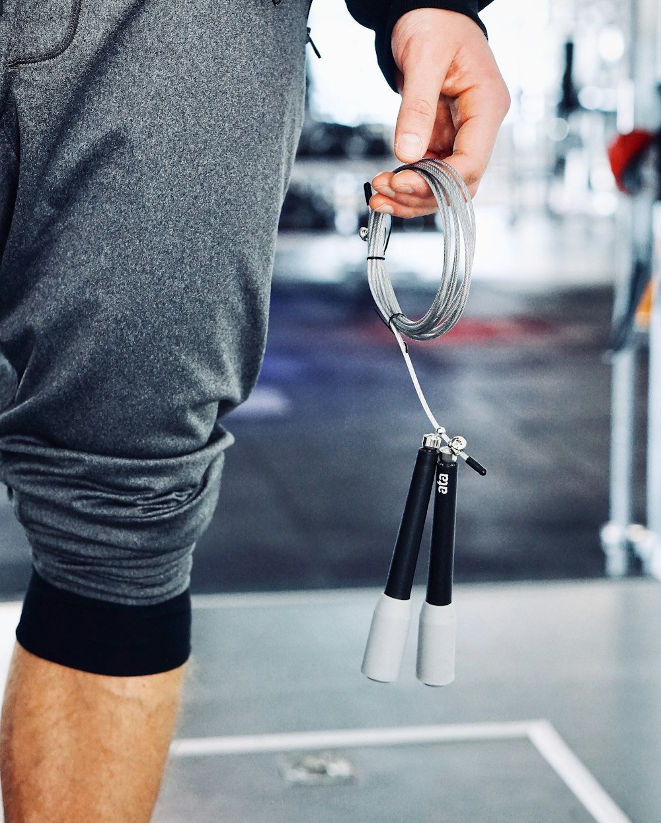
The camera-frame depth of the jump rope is 951mm.
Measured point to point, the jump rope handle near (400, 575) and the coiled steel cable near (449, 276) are 197mm apart.
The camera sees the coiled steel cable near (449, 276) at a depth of 960mm.
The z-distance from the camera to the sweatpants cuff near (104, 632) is 1024mm.
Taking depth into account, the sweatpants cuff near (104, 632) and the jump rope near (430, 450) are 267mm apart.
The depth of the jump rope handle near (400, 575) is 945mm.
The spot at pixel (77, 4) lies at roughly 934mm from the camera.
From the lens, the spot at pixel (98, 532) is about 993mm away.
